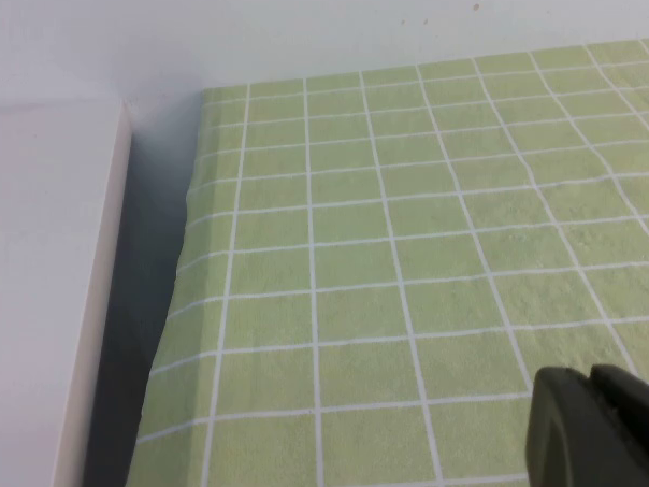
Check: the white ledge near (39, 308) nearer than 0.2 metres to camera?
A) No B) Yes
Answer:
A)
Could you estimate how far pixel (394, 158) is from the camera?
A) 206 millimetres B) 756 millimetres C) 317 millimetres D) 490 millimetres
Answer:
D)
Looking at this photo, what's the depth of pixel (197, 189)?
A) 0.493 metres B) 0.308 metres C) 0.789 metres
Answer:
A)
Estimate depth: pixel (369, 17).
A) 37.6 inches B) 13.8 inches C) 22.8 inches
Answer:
C)
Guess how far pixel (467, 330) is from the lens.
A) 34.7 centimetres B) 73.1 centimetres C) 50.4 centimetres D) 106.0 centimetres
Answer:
A)
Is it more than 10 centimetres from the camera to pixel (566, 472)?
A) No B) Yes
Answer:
A)
